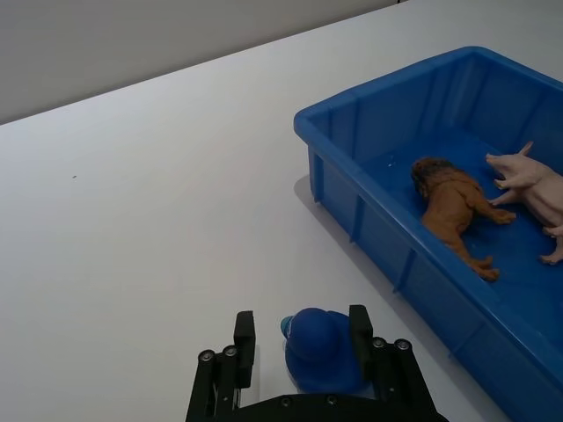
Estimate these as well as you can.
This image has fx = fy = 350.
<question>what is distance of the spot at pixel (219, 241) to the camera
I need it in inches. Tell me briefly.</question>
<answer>9.8 inches.</answer>
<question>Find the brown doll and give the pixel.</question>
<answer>(451, 204)</answer>
